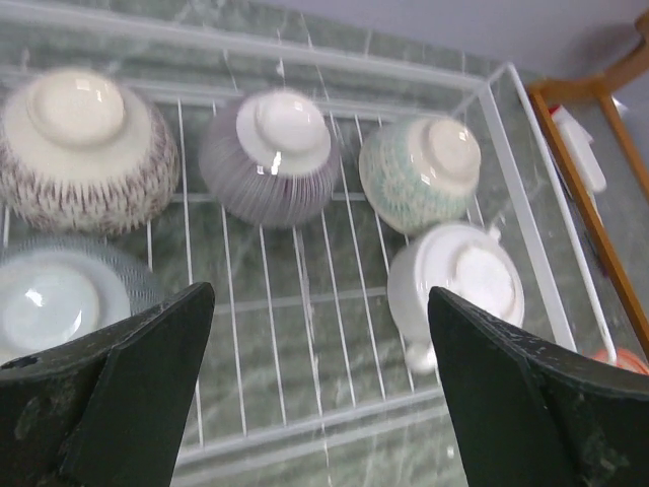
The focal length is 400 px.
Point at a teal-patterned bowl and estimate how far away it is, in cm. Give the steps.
Pixel: (418, 162)
Endpoints: (366, 193), (478, 150)
Apparent span = sqrt((478 - 366)^2 + (193 - 150)^2) = 120 px
True span: about 9.9 cm
Distance = focal length * true span / apparent span = 400 * 9.9 / 120 = 33.0 cm
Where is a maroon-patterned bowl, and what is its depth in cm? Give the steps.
Pixel: (269, 159)
Endpoints: (239, 100), (301, 222)
Apparent span = sqrt((301 - 239)^2 + (222 - 100)^2) = 137 px
True span: about 9.8 cm
Distance = focal length * true span / apparent span = 400 * 9.8 / 137 = 28.6 cm
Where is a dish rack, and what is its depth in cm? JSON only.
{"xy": [305, 375], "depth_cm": 32.2}
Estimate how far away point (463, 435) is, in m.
0.112
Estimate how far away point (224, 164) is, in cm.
27.3
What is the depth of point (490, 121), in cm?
35.9
